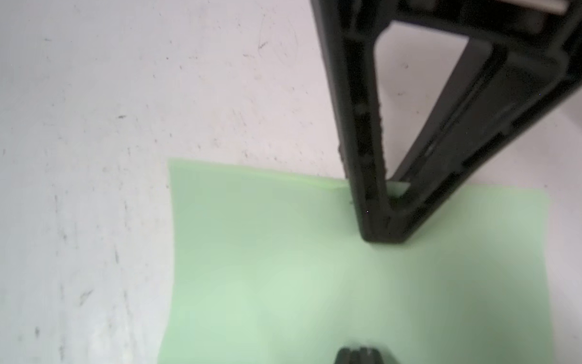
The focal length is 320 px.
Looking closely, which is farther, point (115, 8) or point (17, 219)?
point (115, 8)

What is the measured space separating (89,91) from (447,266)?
0.152 metres

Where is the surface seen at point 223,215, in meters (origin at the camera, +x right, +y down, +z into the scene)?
(-0.021, 0.011, 0.115)

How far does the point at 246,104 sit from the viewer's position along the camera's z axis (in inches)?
5.49

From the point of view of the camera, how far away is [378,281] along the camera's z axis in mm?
103

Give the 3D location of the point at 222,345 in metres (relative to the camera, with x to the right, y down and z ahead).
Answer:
(-0.018, 0.044, 0.098)

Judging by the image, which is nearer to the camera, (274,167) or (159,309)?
(159,309)

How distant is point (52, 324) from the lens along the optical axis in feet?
0.346

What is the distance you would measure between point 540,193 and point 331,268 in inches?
3.47

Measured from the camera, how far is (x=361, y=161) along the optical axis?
0.276 ft

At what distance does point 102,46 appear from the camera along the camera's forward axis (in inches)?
6.27

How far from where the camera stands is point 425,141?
9.4 centimetres

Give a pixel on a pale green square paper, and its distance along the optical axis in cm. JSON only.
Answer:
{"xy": [261, 275], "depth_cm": 10.6}

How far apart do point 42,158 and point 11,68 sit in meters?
0.048

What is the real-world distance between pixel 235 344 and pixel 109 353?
1.30 inches

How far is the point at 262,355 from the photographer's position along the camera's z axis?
0.096m

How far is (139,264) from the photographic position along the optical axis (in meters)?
0.109

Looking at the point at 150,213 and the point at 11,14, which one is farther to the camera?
the point at 11,14
